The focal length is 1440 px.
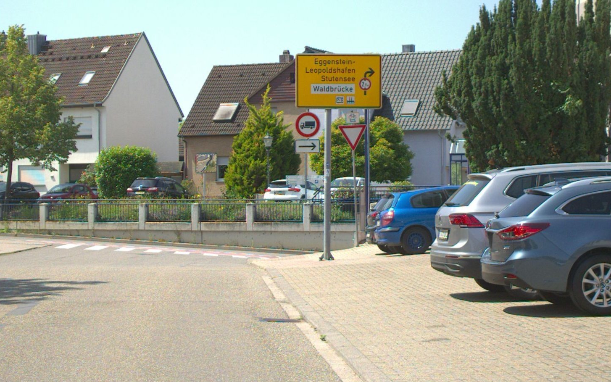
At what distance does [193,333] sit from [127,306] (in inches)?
136

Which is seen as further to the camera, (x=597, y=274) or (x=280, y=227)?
(x=280, y=227)

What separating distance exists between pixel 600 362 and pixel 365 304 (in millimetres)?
6717

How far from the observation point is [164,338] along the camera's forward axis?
14486 mm

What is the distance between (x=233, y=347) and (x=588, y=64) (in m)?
17.3

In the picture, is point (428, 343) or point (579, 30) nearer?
point (428, 343)

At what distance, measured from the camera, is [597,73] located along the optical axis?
28.9 metres

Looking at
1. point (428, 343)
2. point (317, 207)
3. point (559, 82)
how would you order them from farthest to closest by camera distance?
1. point (317, 207)
2. point (559, 82)
3. point (428, 343)

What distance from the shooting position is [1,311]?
1779cm

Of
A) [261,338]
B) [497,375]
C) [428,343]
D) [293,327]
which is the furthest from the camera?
[293,327]

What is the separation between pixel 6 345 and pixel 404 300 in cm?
669

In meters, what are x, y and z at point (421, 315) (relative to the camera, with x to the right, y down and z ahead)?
(1.34, 1.44, 16.72)

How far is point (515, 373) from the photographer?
11.4 metres

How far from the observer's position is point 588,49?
2860cm

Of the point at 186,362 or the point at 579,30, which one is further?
the point at 579,30

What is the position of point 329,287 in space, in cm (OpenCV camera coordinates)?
(37, 145, 2180)

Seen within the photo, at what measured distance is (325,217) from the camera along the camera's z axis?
61.0m

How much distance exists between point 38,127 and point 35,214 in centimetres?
418

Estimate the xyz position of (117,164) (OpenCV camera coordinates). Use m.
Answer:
(-10.30, -1.42, 78.60)

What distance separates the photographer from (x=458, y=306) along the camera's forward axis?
1769 centimetres

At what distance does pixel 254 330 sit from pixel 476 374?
4.60 metres

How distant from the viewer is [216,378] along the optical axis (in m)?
11.6

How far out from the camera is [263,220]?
61.6m
